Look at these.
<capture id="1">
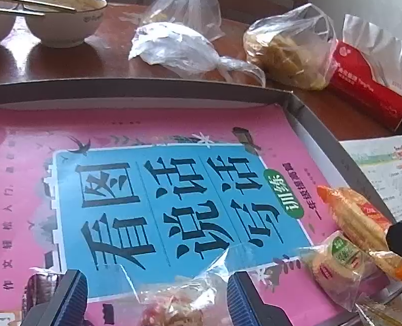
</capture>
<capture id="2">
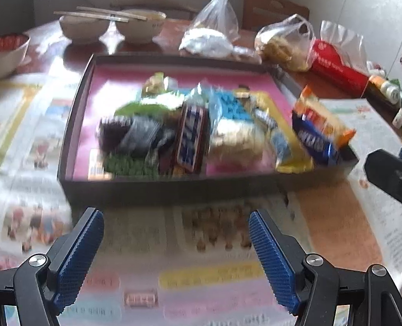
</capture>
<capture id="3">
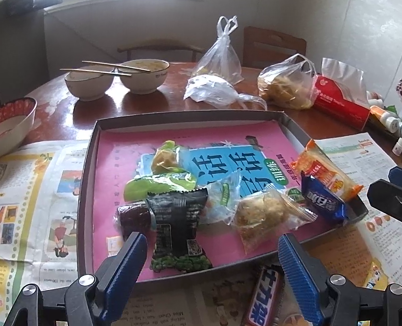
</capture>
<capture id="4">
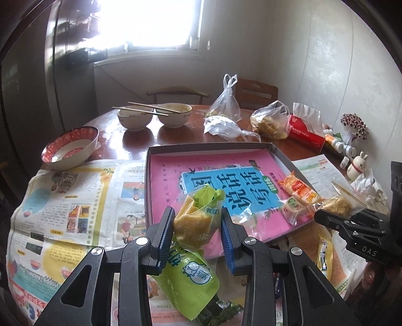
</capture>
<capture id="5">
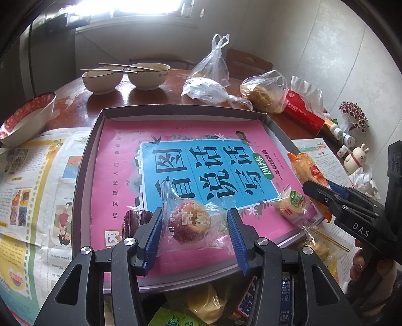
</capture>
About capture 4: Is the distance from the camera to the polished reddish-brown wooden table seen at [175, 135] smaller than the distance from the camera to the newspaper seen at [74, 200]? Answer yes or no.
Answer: No
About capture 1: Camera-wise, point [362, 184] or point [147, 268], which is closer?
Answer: Point [147, 268]
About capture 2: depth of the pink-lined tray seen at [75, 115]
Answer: About 206 millimeters
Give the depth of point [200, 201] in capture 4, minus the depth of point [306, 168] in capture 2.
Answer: -90 millimeters
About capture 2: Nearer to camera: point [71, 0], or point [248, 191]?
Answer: Point [248, 191]
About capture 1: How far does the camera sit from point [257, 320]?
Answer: About 83 millimeters
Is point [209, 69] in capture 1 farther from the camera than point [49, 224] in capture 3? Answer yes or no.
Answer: Yes
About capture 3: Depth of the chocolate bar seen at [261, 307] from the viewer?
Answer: About 139 millimeters
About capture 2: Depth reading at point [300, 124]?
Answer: About 232 millimeters
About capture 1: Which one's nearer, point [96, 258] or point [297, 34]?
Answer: Point [96, 258]
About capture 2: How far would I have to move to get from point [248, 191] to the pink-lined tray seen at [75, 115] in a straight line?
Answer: About 177 millimeters
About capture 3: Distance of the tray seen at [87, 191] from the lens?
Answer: About 199 millimeters
